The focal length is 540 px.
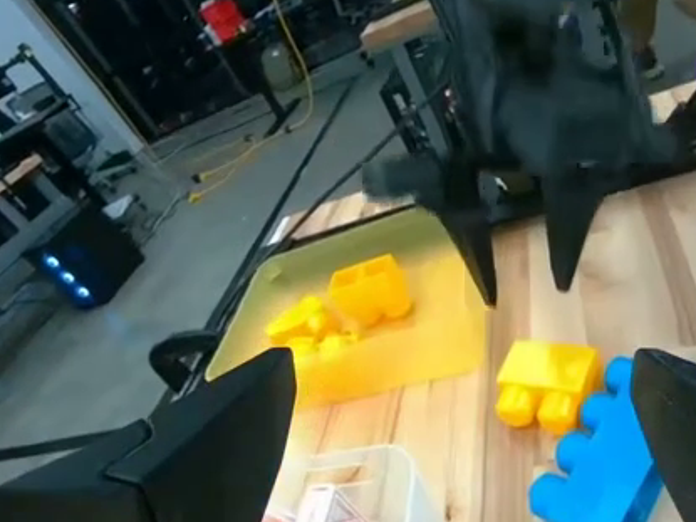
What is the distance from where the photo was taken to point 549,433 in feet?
1.168

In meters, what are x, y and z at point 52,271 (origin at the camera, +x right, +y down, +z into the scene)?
(-1.746, 0.065, 3.485)

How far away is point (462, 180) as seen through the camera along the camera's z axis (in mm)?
293

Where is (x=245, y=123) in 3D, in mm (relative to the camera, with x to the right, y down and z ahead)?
(-905, -1246, 5145)

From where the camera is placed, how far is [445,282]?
546 mm

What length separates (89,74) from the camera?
5.184 metres

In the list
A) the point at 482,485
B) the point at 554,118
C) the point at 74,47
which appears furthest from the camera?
the point at 74,47

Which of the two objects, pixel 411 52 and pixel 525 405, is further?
pixel 411 52

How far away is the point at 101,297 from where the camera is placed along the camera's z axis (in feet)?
11.755

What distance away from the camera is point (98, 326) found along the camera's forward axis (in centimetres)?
338.0

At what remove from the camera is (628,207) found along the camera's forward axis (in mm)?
494

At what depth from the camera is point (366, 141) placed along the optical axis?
340.1 cm

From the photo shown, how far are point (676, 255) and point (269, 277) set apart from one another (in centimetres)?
41.9

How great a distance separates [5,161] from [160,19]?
6.373ft

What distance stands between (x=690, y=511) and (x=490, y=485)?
294 mm

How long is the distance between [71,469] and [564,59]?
0.280 meters

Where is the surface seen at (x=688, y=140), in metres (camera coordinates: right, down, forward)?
(0.322, -0.115, 0.478)

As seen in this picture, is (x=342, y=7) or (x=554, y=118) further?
(x=342, y=7)

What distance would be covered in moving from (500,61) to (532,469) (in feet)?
0.831

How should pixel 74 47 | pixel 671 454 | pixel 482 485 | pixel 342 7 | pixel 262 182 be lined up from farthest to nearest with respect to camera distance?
pixel 74 47 → pixel 342 7 → pixel 262 182 → pixel 482 485 → pixel 671 454

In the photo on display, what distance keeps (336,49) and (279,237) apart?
13.985 ft

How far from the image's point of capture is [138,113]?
5374mm

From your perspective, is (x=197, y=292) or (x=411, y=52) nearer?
(x=411, y=52)
